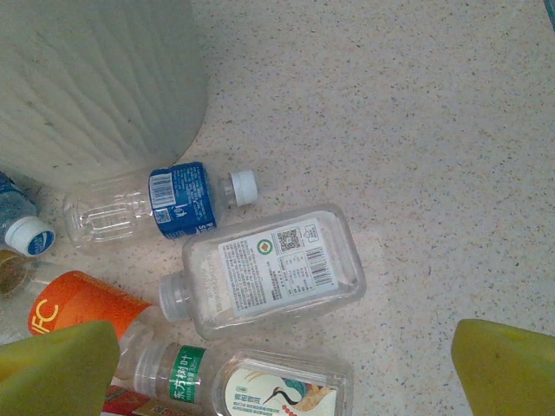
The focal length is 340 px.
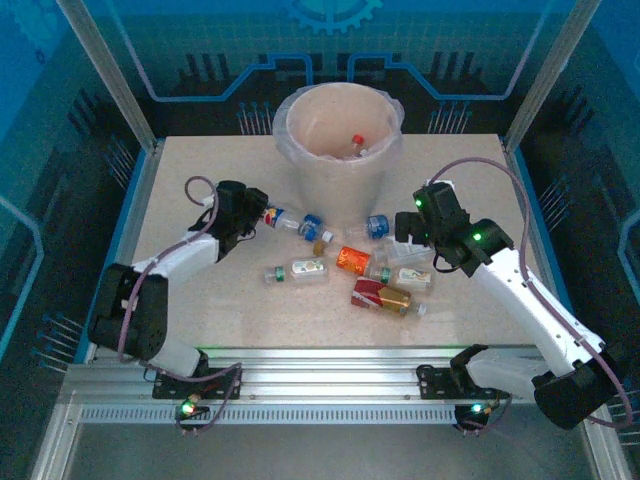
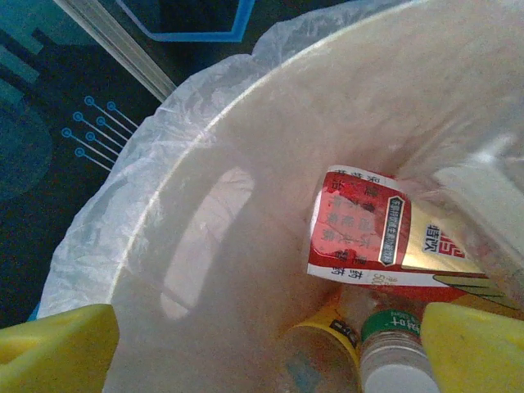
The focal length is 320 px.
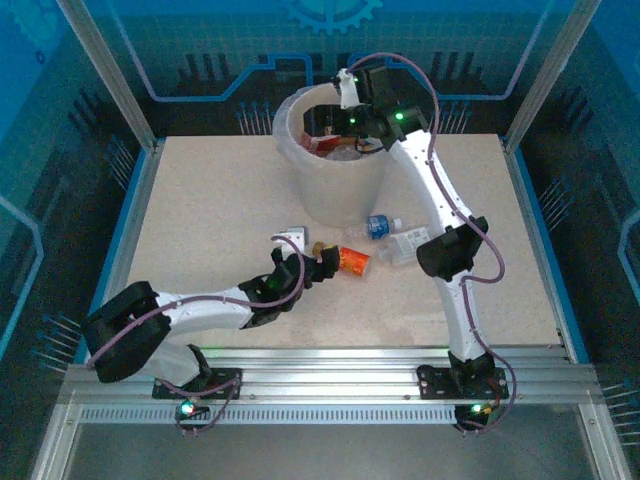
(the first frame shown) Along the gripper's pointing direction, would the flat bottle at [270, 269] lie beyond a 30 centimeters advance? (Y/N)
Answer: N
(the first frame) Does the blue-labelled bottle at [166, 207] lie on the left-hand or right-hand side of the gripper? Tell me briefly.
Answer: Pretty sure it's left.
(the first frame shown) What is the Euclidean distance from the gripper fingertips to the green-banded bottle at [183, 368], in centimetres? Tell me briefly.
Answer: That's about 19.1 centimeters.
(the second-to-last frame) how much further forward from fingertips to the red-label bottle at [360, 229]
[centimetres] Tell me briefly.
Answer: 7.1 centimeters or so.
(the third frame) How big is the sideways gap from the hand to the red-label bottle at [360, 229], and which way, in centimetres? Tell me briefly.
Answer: Approximately 4.8 centimeters right.
